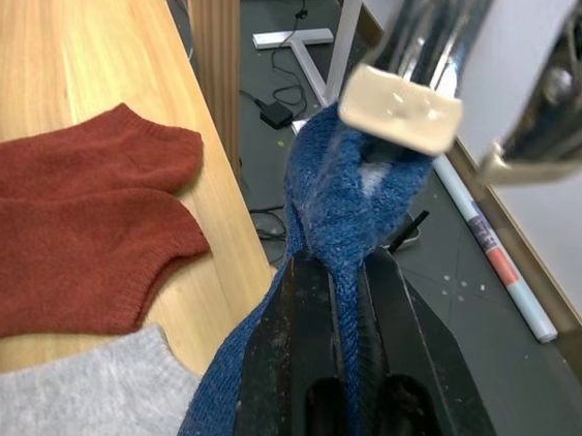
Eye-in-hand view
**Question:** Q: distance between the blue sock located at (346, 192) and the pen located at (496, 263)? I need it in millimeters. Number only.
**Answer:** 1074

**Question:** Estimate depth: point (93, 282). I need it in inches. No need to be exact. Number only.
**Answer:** 10

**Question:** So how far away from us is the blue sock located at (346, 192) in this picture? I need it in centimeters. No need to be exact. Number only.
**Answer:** 8

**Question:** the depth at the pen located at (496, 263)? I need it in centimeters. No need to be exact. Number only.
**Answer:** 102

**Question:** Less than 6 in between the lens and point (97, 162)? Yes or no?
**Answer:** No

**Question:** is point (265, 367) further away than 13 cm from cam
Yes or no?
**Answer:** No

